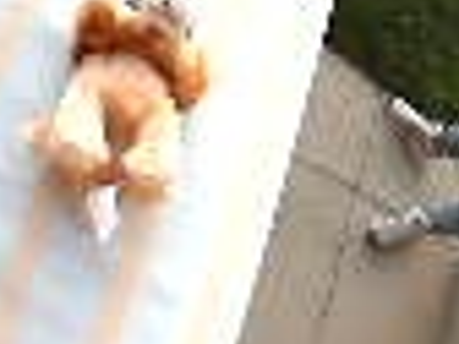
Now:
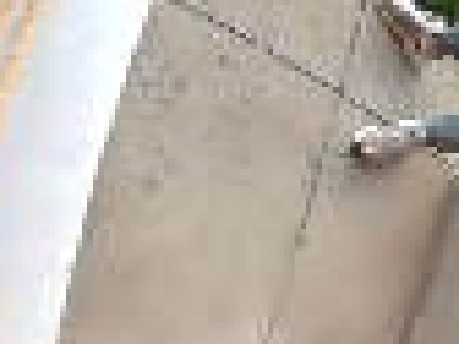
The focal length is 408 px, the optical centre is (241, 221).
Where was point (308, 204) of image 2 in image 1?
[330, 289]
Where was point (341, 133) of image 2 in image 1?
[357, 226]
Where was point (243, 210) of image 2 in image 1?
[277, 288]
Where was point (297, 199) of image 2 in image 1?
[320, 284]
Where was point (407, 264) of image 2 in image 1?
[421, 338]
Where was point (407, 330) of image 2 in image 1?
out of view
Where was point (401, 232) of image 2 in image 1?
[414, 308]
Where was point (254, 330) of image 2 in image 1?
out of view
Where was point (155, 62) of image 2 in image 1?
hidden
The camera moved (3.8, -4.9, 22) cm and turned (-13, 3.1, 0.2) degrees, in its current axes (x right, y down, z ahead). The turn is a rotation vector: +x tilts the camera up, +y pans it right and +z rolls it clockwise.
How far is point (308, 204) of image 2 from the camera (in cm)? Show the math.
In image 1: (330, 289)
Lens distortion: small
Corrected for the turn = (330, 289) rotated by (13, -3.1, -0.2) degrees = (306, 195)
Parallax in y = 195 - 204 = -9 px, too small to triangulate
Estimated depth ≈ 111.0 cm
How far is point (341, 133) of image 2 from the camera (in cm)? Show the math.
In image 1: (357, 226)
Lens distortion: small
Corrected for the turn = (357, 226) rotated by (13, -3.1, -0.2) degrees = (336, 132)
Parallax in x = 336 - 341 = -5 px, too small to triangulate
Estimated depth ≈ 113.2 cm
